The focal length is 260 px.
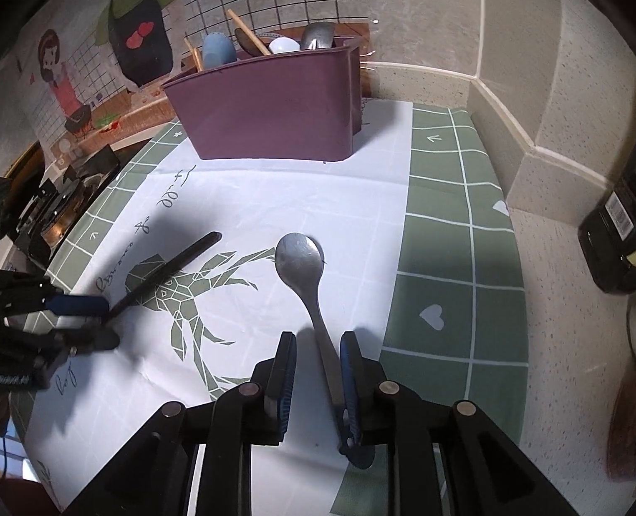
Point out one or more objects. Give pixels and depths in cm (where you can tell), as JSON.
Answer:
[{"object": "speckled worktop", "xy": [569, 325]}, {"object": "purple utensil holder", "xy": [273, 112], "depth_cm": 19.1}, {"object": "dark bottle", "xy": [624, 225]}, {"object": "cloth", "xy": [361, 208], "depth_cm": 18.1}, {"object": "metal spoon", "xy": [306, 275], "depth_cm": 15.5}, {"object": "black spoon", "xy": [173, 264], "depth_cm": 17.4}]

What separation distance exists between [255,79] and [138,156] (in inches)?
9.72

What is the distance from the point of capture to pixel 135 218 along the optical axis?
223mm

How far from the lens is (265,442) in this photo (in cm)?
6.0

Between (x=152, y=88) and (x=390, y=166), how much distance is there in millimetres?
489

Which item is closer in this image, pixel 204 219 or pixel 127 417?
pixel 127 417

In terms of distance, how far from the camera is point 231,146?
234 mm

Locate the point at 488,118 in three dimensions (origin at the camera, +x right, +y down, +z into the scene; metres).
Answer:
(0.176, -0.149, 0.194)

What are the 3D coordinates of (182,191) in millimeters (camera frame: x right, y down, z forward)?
(-137, -70, 230)

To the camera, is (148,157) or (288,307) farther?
(148,157)

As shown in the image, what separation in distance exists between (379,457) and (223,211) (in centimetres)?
20.3

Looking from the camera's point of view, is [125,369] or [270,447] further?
[125,369]

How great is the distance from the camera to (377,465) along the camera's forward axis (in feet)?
0.29

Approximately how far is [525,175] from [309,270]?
0.594 feet

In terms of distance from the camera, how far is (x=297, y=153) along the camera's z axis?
223 millimetres

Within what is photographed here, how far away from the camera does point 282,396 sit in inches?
2.87

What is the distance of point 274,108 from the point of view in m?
0.19

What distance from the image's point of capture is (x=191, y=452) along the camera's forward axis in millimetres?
53
